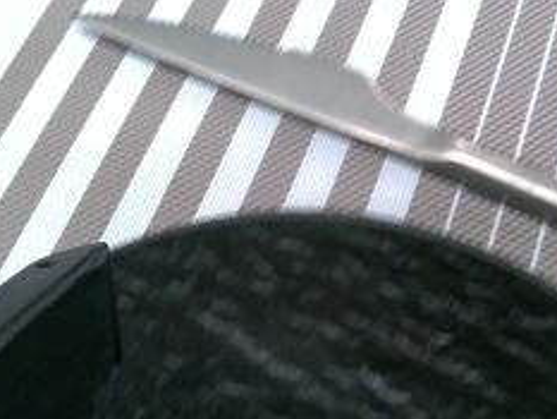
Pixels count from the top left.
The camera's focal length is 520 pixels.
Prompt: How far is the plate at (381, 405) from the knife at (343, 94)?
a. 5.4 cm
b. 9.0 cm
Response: b

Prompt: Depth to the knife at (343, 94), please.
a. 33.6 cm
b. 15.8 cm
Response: b

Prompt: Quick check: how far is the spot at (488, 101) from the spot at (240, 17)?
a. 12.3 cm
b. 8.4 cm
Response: b

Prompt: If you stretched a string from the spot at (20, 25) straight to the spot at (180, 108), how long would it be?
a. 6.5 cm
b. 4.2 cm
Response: a

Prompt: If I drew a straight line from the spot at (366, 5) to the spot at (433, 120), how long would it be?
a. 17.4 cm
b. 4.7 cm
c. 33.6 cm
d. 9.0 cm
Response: b

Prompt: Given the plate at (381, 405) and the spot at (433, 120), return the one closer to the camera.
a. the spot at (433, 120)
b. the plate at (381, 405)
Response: b

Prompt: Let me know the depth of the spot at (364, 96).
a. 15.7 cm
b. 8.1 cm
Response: a

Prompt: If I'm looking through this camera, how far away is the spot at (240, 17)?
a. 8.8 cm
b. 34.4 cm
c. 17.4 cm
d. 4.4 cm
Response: c

